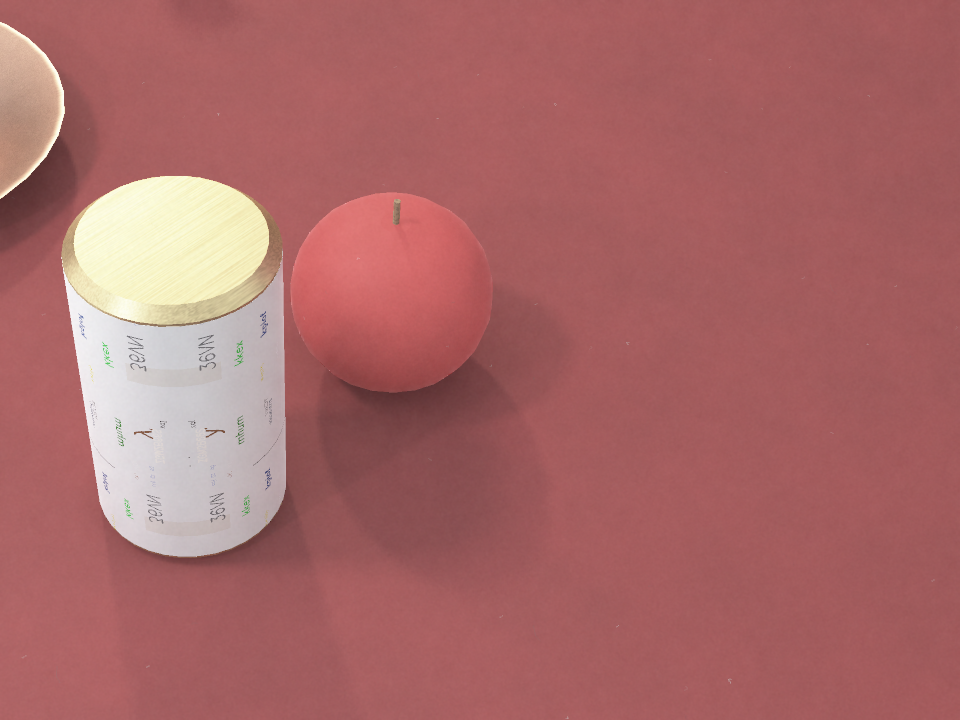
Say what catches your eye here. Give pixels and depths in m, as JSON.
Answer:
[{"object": "can", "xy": [181, 361], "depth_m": 0.453}]

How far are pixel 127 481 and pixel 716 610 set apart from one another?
8.11 inches

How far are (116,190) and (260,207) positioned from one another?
4.5 cm

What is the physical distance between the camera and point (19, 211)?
64.2 centimetres

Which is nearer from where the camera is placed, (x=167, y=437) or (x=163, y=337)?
(x=163, y=337)

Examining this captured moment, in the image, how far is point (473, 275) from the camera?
21.87 inches

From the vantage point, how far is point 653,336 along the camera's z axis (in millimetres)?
622

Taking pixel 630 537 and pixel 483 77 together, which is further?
pixel 483 77

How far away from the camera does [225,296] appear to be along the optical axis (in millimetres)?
446

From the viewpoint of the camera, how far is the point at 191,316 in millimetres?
443

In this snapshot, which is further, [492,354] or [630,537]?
[492,354]

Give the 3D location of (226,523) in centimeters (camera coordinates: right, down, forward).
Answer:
(-8.6, 5.5, 51.6)

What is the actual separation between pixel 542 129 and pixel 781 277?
0.136 m

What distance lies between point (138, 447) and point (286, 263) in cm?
16.8

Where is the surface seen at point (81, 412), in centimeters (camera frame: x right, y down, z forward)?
(-14.9, 2.0, 57.0)

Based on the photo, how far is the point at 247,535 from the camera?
52.8 cm

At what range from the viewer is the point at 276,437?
0.511 m

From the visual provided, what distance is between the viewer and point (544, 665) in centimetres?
51.0
